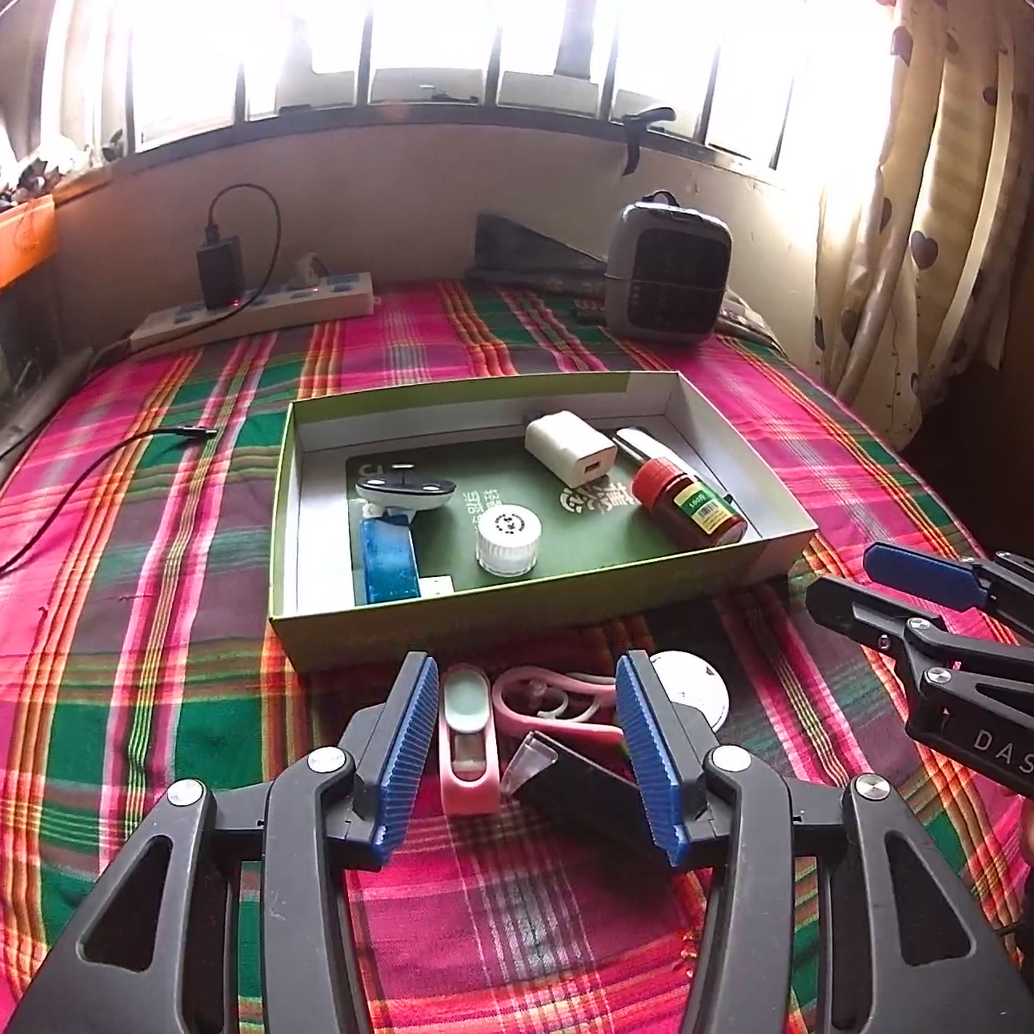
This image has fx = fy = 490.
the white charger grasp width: 4.7 centimeters
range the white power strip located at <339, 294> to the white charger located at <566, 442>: 30.3 centimeters
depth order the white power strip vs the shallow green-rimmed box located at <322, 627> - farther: the white power strip
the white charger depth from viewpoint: 25.4 centimeters
